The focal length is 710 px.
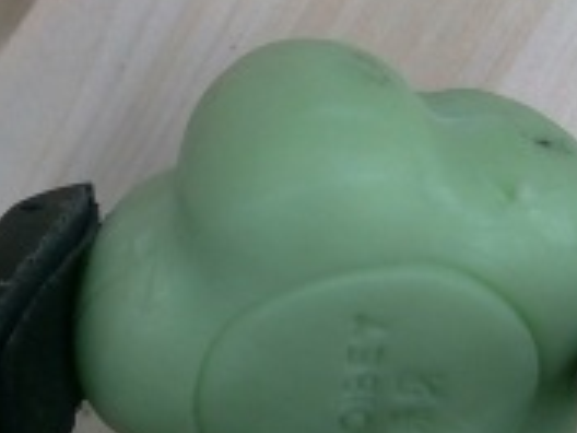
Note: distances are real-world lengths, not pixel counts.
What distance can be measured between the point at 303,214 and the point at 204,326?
1.6 centimetres

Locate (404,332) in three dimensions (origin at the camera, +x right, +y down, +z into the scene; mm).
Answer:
(11, 11, 71)

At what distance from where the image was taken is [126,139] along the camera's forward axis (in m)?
0.157

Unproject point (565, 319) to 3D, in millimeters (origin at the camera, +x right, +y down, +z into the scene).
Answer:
(28, 11, 75)

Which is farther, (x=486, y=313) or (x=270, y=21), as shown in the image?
(x=270, y=21)

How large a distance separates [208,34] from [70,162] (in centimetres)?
4.2

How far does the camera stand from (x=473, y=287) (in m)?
0.070

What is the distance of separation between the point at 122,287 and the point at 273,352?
0.017 metres

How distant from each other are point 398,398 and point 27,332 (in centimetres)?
3.8

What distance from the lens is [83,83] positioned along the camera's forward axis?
0.157m

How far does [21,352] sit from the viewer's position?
0.228 feet

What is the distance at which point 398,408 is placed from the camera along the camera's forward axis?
0.076 meters

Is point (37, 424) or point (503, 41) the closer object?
point (37, 424)

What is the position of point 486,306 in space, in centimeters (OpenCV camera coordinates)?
(1.9, 0.9, 7.1)

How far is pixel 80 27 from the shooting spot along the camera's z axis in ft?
0.514

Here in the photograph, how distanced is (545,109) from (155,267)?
116 mm

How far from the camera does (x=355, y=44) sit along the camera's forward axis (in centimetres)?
15.9

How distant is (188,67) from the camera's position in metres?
0.158

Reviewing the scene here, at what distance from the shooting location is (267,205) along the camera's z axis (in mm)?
65

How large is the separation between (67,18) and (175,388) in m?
0.110

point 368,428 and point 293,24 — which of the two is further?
point 293,24
